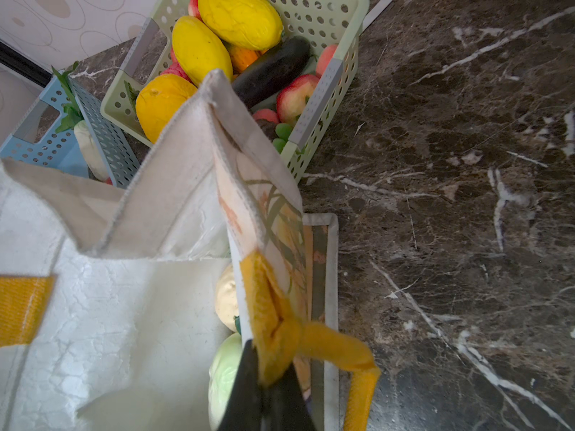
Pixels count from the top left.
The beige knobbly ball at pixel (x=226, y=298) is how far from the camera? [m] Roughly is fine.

0.22

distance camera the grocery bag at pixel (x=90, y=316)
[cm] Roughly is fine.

16

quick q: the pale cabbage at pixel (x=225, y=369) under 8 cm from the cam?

no

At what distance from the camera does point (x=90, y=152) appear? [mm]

328

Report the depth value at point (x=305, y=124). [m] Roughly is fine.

0.21

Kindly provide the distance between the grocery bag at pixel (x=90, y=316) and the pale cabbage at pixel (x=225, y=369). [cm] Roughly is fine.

11

